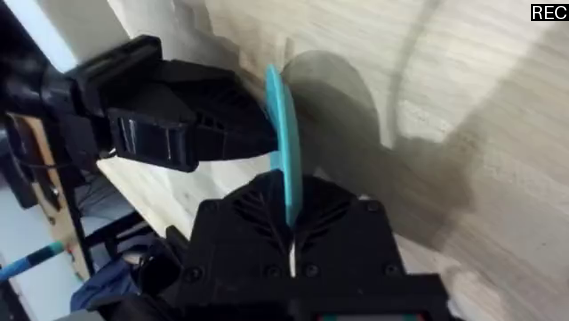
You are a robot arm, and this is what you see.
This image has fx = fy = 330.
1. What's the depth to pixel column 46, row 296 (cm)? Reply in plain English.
Somewhere near 180.5 centimetres.
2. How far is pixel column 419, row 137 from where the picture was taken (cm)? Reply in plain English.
The camera is 17.7 centimetres from pixel column 419, row 137.
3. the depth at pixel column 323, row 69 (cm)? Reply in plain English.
The camera is 20.1 centimetres from pixel column 323, row 69.
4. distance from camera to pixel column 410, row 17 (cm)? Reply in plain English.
Its depth is about 15.7 centimetres.
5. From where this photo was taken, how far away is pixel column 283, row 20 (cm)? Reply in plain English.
I'd estimate 20.7 centimetres.
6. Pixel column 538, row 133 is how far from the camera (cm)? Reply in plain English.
That's 14.1 centimetres.
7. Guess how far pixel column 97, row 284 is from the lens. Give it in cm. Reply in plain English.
158.7 centimetres.
